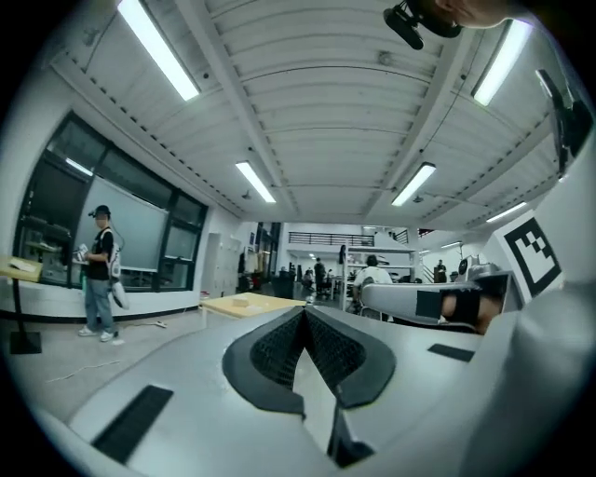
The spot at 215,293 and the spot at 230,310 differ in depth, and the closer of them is the spot at 230,310.
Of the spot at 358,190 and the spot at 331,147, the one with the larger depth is the spot at 358,190.
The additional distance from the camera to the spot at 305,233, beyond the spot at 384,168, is 4.4m.
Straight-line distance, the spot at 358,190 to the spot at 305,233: 3.9m.
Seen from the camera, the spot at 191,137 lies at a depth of 1.5m.
